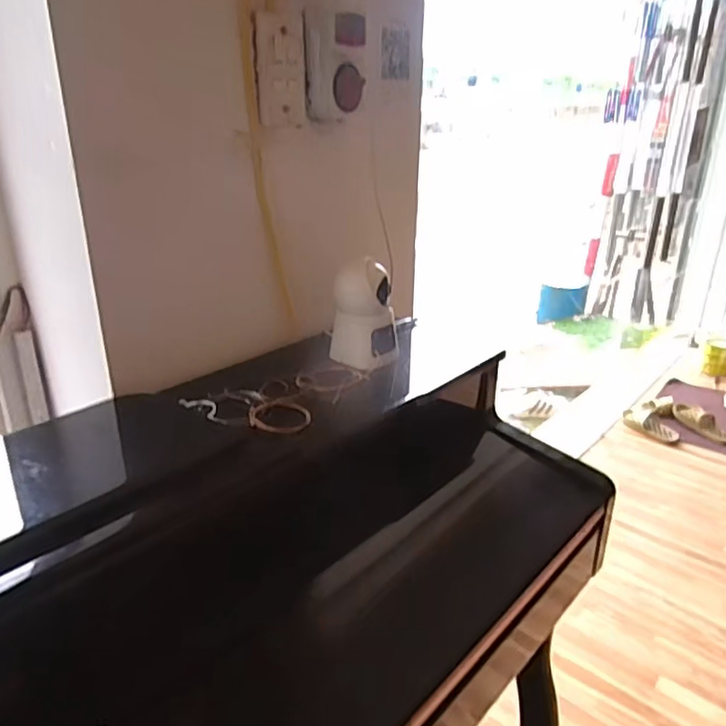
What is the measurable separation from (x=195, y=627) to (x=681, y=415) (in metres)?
2.378

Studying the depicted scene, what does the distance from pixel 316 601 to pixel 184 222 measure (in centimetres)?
44.9

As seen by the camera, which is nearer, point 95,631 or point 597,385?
point 95,631

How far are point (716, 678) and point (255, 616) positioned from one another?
132.2 cm

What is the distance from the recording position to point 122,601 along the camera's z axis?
0.503 meters

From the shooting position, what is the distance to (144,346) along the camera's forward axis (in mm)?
703

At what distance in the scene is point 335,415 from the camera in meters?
0.665

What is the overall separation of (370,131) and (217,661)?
71.2 centimetres

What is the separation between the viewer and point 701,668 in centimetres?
143.4

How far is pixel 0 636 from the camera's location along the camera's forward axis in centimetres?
43.0

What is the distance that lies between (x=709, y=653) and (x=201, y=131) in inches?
63.49

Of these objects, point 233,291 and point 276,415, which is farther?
point 233,291

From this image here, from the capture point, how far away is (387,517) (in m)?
0.759

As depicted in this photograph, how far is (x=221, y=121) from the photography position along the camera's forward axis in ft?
2.314

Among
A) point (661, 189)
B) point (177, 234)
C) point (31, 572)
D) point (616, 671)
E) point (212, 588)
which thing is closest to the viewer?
point (31, 572)

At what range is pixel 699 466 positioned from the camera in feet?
7.330

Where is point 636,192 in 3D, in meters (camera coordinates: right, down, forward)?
(0.928, -0.578, 2.075)

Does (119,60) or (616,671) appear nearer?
(119,60)

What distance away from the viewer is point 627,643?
1511 millimetres

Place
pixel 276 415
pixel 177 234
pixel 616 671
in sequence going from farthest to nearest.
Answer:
pixel 616 671 > pixel 177 234 > pixel 276 415

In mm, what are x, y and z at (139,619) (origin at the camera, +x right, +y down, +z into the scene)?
(-188, 215, 512)

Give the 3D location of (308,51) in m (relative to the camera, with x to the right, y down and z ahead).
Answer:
(-0.067, -0.384, 0.753)

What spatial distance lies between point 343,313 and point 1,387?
46.2 centimetres
